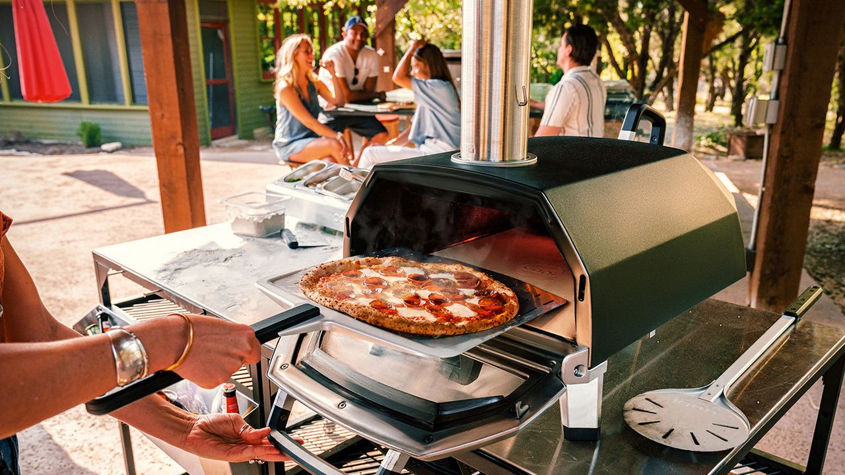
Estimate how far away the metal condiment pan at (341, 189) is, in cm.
268.8
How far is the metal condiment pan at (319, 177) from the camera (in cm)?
282.5
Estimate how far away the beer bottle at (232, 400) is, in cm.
177.3
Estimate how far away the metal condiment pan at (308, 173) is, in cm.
294.7
